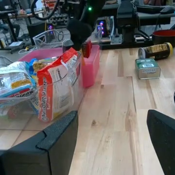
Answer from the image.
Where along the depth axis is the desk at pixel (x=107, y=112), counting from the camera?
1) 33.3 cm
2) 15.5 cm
1

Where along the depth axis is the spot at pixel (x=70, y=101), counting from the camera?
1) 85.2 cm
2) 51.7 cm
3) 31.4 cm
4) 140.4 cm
3

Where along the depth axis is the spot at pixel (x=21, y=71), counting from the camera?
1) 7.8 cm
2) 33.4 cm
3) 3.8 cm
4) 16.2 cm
2

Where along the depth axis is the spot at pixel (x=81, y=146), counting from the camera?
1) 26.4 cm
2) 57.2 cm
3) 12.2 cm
1

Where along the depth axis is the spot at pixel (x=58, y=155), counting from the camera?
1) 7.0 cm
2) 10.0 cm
1

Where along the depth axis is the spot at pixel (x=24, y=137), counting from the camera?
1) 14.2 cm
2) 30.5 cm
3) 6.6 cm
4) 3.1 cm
2

